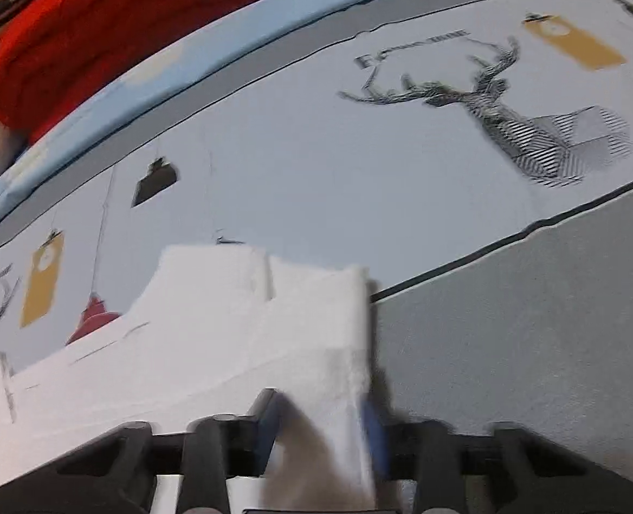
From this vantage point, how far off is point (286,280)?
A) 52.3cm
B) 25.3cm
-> B
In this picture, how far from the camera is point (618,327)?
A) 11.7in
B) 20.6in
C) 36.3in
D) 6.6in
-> D
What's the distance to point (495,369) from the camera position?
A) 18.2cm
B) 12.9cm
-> A
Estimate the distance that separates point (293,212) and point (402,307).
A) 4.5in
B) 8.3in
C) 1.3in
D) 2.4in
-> A
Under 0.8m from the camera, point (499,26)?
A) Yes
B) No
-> A
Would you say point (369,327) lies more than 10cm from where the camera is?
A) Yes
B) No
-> A
